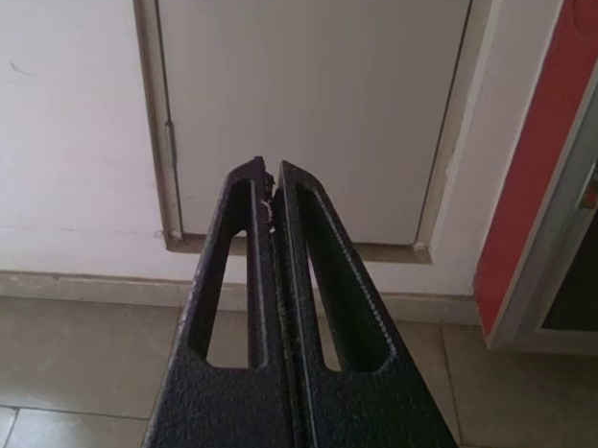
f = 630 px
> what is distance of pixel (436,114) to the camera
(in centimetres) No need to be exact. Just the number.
115
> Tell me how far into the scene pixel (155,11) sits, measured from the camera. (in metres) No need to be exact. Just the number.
1.01
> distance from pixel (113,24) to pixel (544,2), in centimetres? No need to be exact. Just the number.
66
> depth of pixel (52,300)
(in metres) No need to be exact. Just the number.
1.44
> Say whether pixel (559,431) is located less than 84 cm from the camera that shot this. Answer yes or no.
no
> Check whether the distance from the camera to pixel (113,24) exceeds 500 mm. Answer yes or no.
yes
